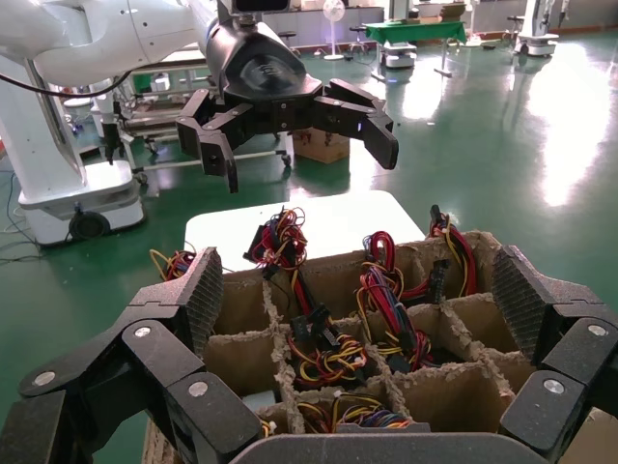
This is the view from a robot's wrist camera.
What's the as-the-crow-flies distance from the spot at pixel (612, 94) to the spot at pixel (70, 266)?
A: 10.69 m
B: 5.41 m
B

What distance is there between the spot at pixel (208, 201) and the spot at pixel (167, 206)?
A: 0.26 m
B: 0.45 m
A

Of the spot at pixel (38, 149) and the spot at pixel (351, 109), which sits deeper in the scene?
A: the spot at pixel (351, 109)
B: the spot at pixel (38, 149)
B

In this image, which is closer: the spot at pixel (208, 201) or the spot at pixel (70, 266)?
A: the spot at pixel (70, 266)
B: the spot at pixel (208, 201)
A

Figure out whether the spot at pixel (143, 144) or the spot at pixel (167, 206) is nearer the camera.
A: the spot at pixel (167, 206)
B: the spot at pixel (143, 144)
A

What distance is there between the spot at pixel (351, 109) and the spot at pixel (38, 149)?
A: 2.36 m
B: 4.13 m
A

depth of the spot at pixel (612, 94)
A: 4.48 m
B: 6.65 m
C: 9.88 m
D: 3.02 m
A

